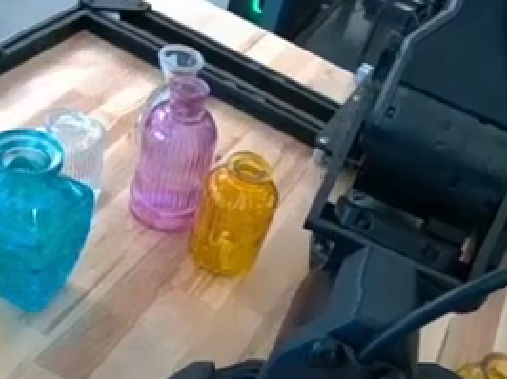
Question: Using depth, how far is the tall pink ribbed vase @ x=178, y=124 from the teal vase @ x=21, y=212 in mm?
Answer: 152 mm

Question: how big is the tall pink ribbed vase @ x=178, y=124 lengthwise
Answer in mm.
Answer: 128 mm

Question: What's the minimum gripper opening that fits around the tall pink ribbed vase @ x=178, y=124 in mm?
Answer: 56 mm

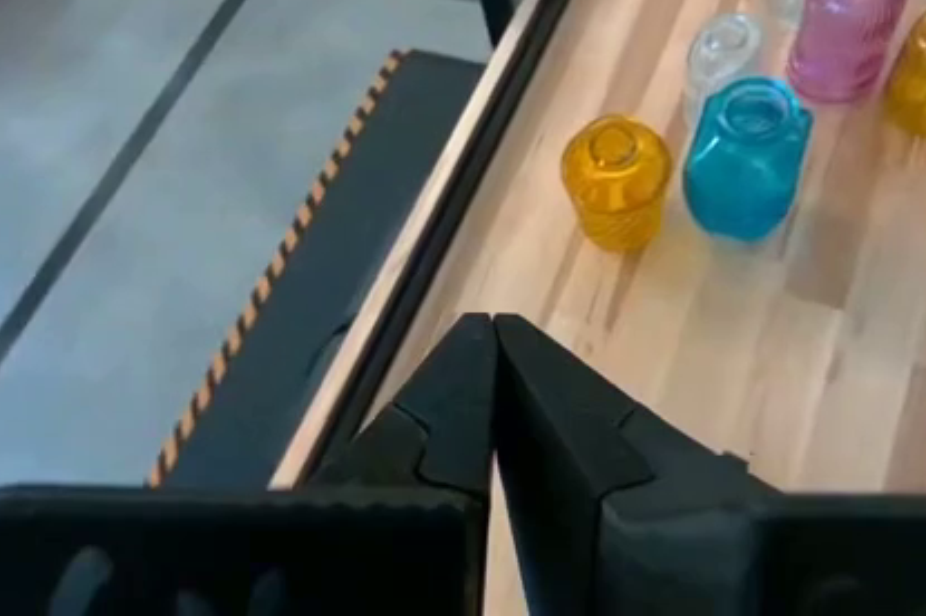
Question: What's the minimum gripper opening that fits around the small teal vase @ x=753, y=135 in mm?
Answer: 64 mm

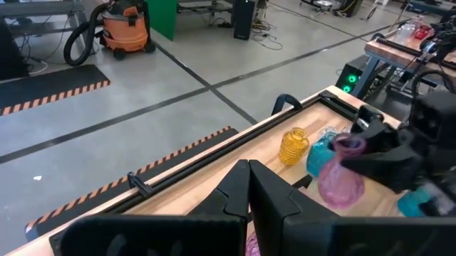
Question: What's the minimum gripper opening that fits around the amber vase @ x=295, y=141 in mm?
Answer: 67 mm

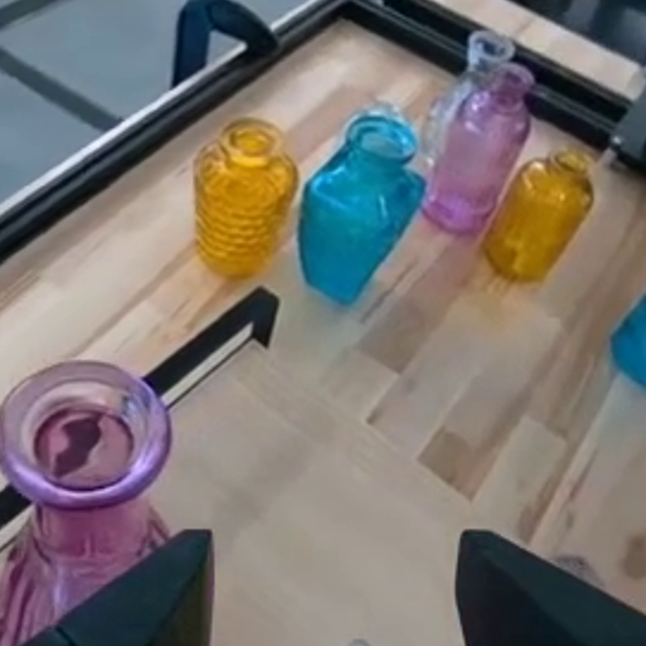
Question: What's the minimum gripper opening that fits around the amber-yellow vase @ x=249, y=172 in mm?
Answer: 66 mm

